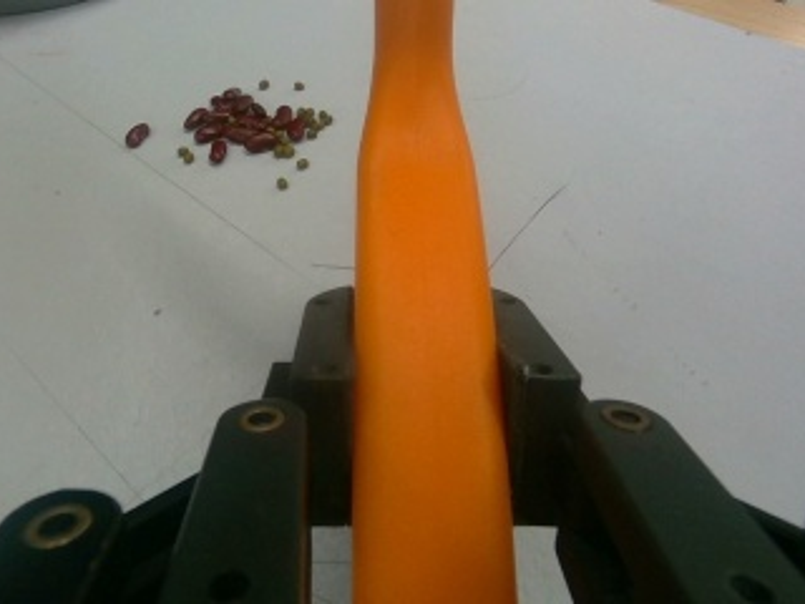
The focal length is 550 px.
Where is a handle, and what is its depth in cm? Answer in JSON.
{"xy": [421, 227], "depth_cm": 9.7}
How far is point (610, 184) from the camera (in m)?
0.24
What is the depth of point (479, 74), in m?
0.29
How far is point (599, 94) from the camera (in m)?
0.28
